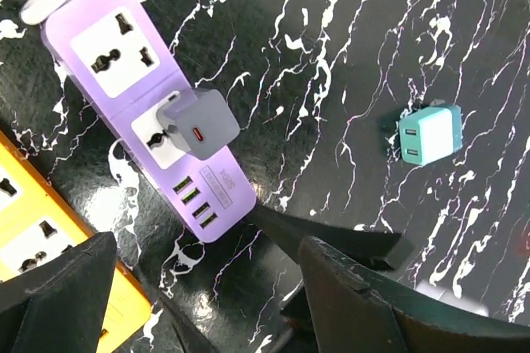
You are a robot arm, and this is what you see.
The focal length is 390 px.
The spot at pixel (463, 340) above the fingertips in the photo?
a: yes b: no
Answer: b
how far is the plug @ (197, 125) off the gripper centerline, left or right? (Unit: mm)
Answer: Left by 6 mm
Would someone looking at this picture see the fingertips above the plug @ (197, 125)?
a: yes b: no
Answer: b
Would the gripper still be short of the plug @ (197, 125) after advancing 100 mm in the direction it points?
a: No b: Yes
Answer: a
